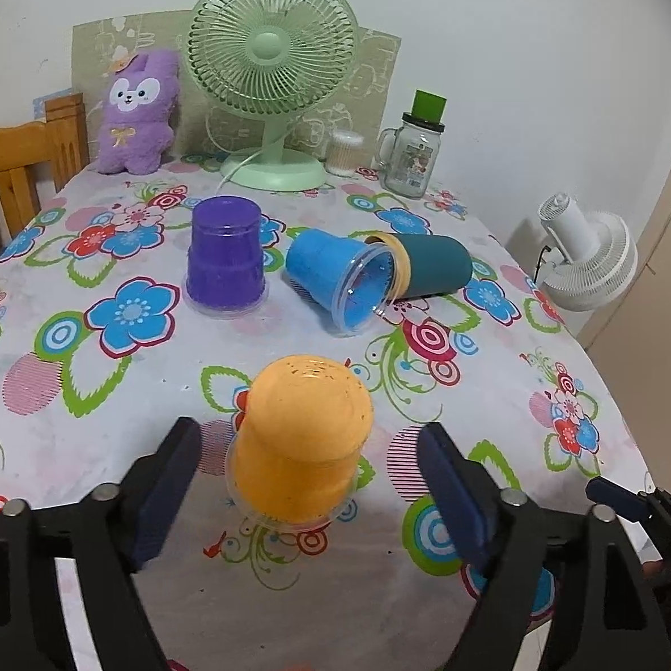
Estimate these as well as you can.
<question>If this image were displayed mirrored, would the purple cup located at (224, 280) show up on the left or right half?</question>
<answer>right</answer>
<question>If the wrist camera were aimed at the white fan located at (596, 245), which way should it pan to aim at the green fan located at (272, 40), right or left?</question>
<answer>left</answer>
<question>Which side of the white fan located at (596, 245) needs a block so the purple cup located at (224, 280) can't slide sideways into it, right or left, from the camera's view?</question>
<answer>left</answer>
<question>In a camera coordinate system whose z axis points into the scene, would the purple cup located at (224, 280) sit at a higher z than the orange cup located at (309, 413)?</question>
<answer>yes</answer>
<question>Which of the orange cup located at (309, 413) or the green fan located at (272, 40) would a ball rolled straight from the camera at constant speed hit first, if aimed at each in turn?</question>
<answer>the orange cup</answer>
